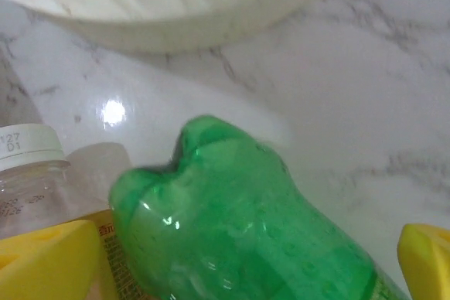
A hand sweeping in sideways from the left side of the frame would come level with which one first, the green bottle at (x=217, y=226) or the white cap at (x=32, y=143)?
Options: the green bottle | the white cap
-> the white cap
To switch this shot from landscape to portrait, suppose you rotate it a quarter turn to the right, clockwise. Would the green bottle at (x=217, y=226) then sit below or above the white cap at (x=32, y=143)?
Options: below | above
-> below
